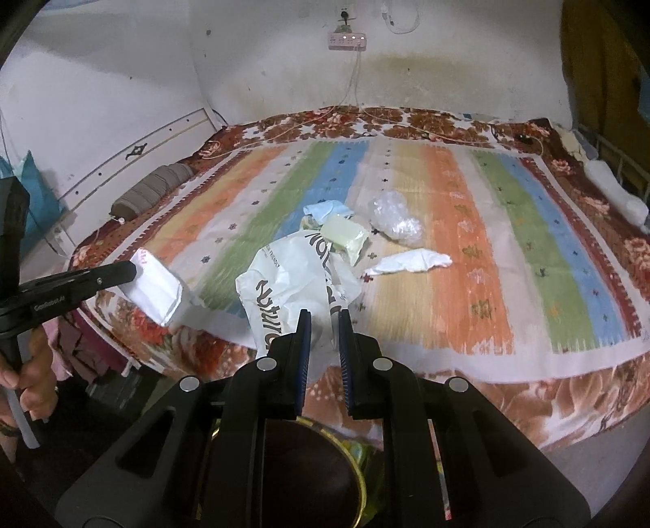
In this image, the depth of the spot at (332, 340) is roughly 138 mm.
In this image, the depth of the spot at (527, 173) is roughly 600 mm.
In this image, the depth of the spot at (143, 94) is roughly 867 mm.
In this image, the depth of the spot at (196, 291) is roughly 423 mm.
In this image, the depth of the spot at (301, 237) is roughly 191 mm.
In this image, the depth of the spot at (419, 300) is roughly 342 mm.
